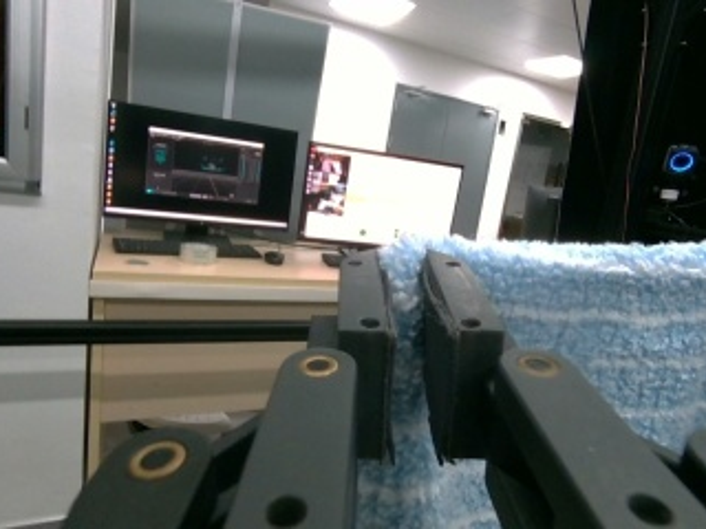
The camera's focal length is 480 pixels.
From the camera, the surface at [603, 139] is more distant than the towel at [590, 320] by 3.9 ft.
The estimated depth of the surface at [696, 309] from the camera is 0.4 ft.
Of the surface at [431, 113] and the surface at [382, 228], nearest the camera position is the surface at [382, 228].
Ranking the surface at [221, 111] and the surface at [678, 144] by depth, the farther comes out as the surface at [221, 111].
